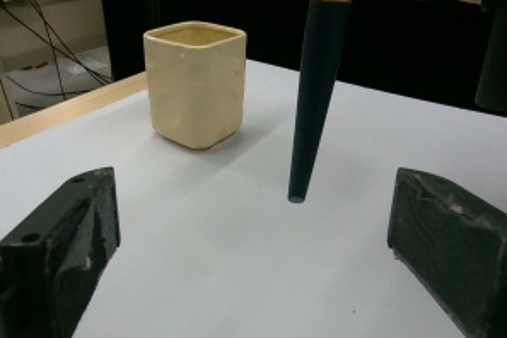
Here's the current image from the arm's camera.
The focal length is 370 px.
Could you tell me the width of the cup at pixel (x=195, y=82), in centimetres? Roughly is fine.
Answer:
10 cm wide.
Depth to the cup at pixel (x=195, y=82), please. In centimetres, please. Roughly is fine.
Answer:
Somewhere near 34 cm.
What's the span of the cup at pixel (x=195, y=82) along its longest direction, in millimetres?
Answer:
My estimate is 138 mm.
